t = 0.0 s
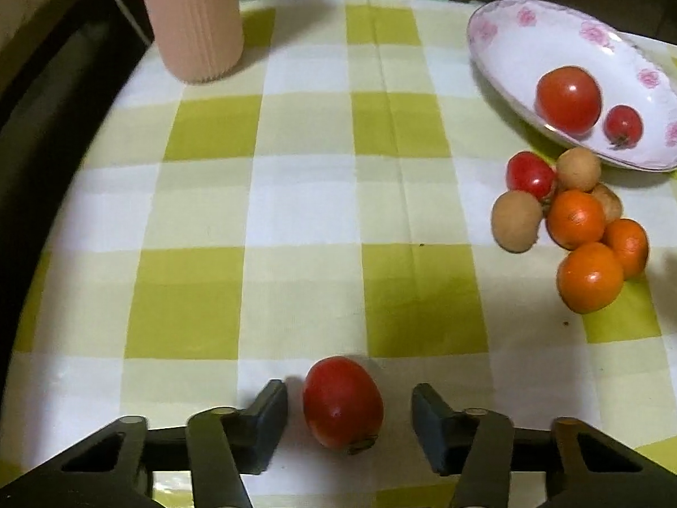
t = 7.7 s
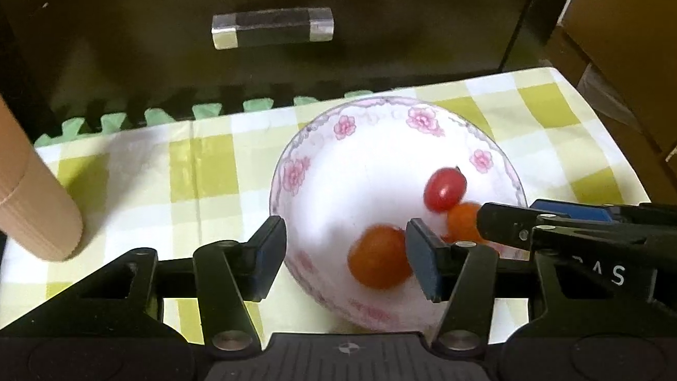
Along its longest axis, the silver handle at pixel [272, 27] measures 0.09 m.
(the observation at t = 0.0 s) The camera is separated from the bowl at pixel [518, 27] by 0.27 m.
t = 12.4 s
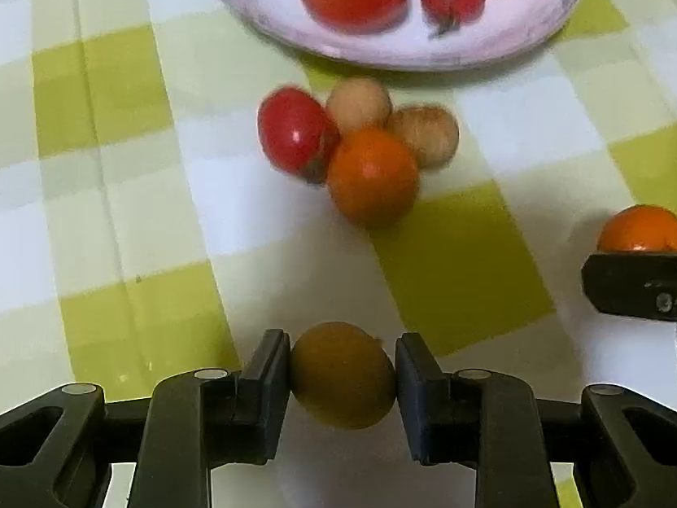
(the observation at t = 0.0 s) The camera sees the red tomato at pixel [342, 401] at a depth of 0.14 m.
